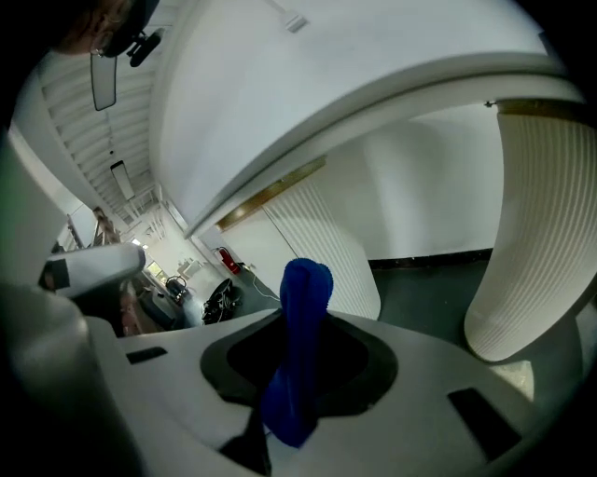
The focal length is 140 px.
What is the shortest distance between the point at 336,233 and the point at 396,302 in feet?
2.027

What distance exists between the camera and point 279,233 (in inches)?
11.43

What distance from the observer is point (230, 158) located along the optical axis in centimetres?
84.2

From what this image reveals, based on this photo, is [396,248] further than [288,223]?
Yes

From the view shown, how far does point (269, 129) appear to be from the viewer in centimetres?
60.0

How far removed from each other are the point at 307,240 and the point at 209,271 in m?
3.223

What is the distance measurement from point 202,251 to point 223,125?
10.754 ft

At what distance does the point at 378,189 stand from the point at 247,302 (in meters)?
1.424

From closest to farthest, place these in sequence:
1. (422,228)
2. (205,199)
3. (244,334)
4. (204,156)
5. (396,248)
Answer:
(244,334), (422,228), (396,248), (204,156), (205,199)

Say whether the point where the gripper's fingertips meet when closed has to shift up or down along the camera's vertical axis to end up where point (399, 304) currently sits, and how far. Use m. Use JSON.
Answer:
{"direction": "down", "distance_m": 0.299}

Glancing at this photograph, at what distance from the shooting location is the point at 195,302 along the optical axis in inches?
74.36

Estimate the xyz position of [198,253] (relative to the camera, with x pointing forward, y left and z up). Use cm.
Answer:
(352.2, 290.7, -44.8)

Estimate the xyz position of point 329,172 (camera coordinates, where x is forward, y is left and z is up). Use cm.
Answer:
(58.6, -13.6, 29.4)

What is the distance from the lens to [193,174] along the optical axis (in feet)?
3.909

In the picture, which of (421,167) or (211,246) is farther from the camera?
(211,246)

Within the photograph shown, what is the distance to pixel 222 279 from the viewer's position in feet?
6.786

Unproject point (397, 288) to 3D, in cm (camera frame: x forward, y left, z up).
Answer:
(68.8, -56.8, -28.9)

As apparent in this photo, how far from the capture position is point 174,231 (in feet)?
11.136

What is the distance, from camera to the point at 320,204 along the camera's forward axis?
1.070ft

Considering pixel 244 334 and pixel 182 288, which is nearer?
pixel 244 334

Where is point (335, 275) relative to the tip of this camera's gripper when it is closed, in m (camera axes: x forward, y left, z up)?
(0.282, -0.110, -0.053)

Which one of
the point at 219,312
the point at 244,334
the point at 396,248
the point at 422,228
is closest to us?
the point at 244,334

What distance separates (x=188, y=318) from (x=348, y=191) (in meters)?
2.503

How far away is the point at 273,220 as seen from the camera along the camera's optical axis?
0.278 meters

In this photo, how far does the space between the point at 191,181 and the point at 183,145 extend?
0.409 meters

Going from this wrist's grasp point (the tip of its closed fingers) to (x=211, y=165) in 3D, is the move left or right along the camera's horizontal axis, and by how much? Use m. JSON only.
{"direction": "left", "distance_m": 0.721}

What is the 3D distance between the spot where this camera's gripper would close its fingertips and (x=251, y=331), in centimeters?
4.3
